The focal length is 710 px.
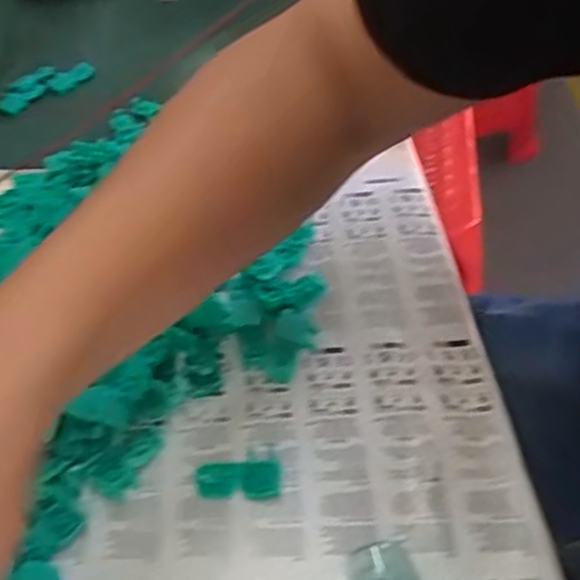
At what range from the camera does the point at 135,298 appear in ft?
0.806

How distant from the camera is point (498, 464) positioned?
379 mm

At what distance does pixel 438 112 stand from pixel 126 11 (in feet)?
1.571

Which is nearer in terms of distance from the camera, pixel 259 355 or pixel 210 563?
pixel 210 563

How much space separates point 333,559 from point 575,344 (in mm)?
252

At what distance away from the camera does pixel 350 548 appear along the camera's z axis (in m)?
0.353

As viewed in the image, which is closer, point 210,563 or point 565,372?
point 210,563

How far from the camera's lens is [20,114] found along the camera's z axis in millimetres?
591

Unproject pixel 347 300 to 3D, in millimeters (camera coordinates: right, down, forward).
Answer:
(34, 6, 447)

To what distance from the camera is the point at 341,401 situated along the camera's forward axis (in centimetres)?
40.1

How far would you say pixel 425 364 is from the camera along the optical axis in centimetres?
41.6

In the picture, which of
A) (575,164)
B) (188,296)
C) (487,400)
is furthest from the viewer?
(575,164)

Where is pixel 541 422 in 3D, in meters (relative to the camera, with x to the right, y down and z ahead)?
(0.153, 0.080, 0.469)

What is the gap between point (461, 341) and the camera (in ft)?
1.402

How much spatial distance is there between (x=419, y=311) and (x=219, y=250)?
18.3 cm

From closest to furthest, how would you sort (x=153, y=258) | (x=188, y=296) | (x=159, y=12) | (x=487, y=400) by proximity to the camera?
(x=153, y=258)
(x=188, y=296)
(x=487, y=400)
(x=159, y=12)

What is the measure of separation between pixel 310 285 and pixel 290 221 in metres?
0.106

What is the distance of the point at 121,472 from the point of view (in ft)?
1.224

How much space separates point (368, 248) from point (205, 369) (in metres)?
0.138

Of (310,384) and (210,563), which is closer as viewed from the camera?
(210,563)

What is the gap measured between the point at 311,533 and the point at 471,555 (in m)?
0.073

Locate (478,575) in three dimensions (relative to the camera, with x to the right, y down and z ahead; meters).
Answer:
(0.084, 0.129, 0.346)

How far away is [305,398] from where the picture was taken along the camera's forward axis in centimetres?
40.3
